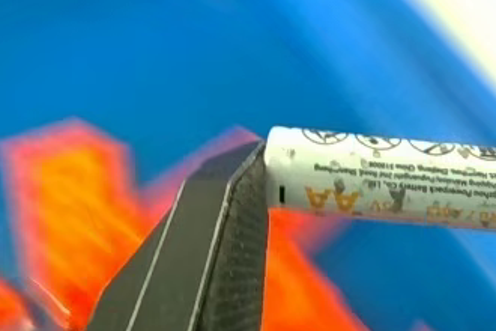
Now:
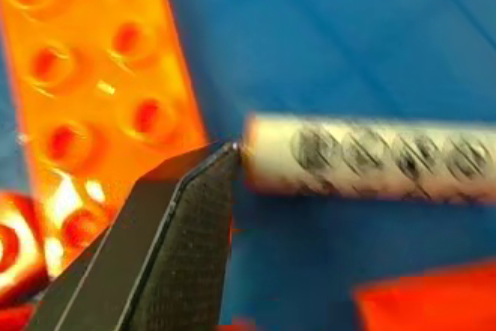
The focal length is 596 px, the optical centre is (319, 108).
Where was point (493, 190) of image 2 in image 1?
moved
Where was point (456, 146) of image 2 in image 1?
moved
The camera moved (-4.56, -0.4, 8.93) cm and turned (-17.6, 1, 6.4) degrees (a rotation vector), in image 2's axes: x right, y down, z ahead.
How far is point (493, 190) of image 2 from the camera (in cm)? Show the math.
In image 1: it moved, so can't triangulate
Estimated depth ≈ 10.5 cm
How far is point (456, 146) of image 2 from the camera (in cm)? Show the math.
In image 1: it moved, so can't triangulate
Estimated depth ≈ 10.5 cm
